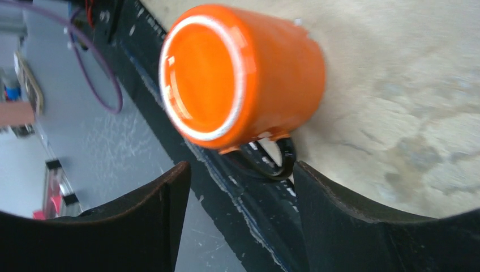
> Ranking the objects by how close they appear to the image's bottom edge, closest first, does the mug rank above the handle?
no
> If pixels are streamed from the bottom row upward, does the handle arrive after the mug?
no
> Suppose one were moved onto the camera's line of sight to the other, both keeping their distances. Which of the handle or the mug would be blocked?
the handle
